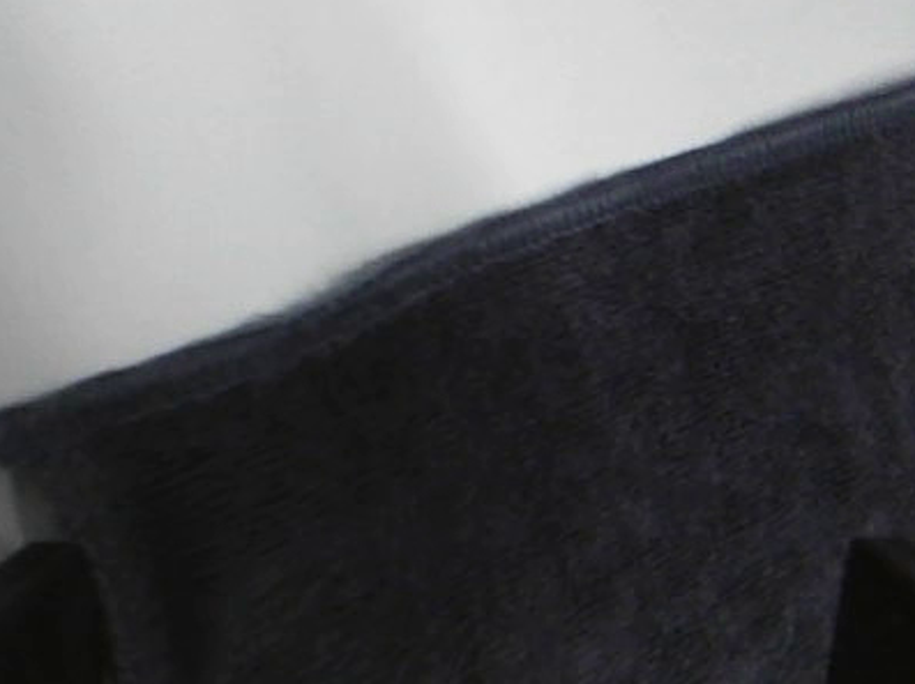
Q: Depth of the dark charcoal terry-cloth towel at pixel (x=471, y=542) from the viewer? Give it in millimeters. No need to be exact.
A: 155
